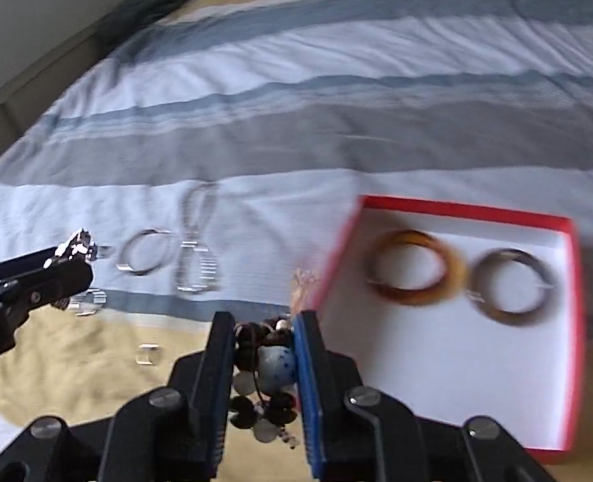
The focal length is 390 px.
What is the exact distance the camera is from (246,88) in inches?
26.71

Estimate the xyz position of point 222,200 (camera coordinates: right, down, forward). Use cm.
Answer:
(-8.8, -4.9, 46.3)

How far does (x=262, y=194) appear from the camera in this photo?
45.2 cm

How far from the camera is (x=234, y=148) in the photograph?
21.33 inches

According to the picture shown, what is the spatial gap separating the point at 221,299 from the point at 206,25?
1.147 meters

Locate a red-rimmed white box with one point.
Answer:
[575, 320]

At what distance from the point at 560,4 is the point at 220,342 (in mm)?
1204

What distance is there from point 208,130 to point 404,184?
34.1 centimetres

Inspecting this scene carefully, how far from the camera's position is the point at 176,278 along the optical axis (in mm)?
394

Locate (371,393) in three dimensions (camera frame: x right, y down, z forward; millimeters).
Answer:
(17, 33, 81)

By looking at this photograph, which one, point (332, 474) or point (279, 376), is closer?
point (332, 474)

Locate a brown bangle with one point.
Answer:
(516,287)

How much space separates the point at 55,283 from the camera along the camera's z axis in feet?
0.539

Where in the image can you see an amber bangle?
[414,267]

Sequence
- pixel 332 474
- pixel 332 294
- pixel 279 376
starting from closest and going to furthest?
pixel 332 474 < pixel 279 376 < pixel 332 294

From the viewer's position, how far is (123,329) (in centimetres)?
36.5

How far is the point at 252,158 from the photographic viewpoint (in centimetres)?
50.8

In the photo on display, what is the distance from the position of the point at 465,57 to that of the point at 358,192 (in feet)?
1.315

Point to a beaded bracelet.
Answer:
(267, 375)

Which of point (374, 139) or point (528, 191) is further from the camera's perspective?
point (374, 139)

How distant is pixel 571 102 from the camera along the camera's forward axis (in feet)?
1.447
